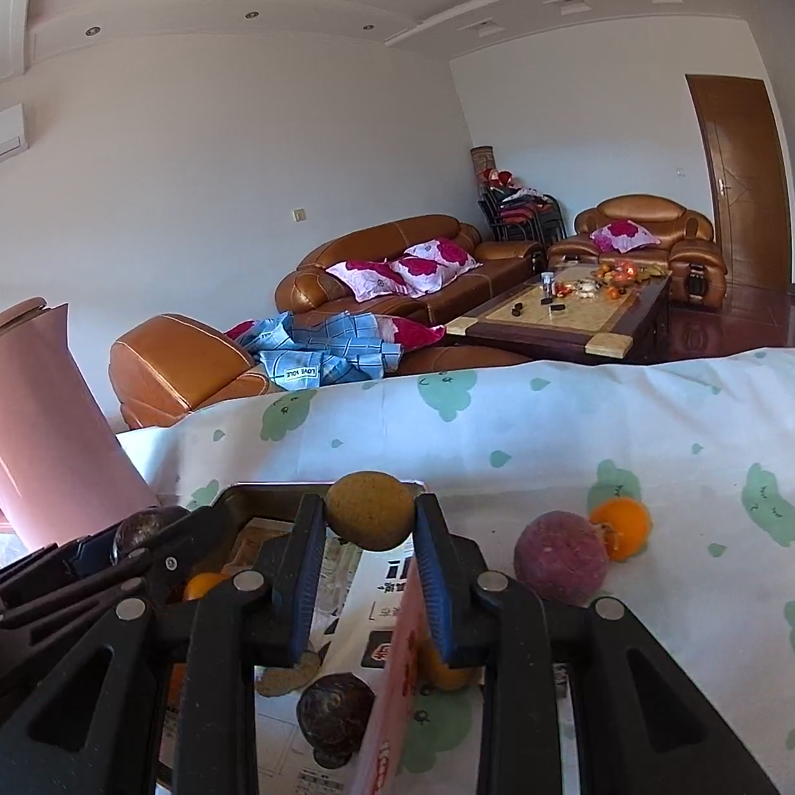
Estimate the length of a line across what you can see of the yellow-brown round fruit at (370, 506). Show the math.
Actual span: about 2.3 cm
Endpoints: (357, 545), (383, 472)
Apparent span = sqrt((383 - 357)^2 + (545 - 472)^2) = 77 px
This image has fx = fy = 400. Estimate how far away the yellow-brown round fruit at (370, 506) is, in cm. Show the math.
Distance = focal length * actual span / apparent span = 400 * 2.3 / 77 = 11.9 cm
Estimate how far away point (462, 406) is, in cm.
27.2
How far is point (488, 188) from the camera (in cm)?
349.4
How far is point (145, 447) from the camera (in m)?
0.39
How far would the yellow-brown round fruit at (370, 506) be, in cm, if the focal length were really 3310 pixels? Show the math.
Distance = focal length * actual span / apparent span = 3310 * 2.3 / 77 = 98.9 cm
